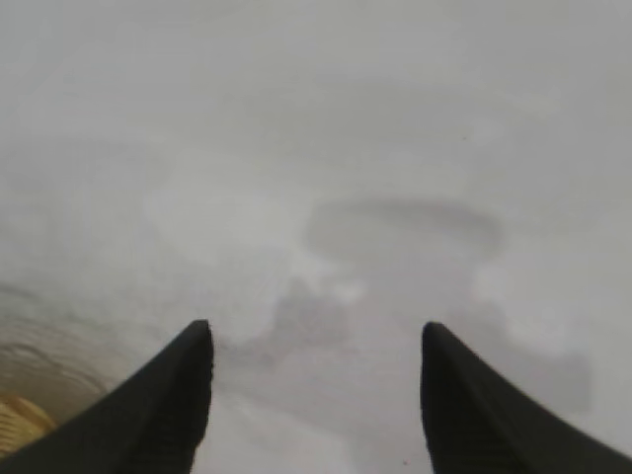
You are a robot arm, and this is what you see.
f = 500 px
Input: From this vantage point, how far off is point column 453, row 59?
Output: 24.9 cm
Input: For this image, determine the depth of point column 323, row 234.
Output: 25.0 cm
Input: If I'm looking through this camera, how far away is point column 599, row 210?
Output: 22.8 cm
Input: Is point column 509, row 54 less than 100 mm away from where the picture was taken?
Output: nope
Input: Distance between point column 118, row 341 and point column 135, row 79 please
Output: 14.1 cm
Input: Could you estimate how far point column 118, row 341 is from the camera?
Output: 26.2 cm
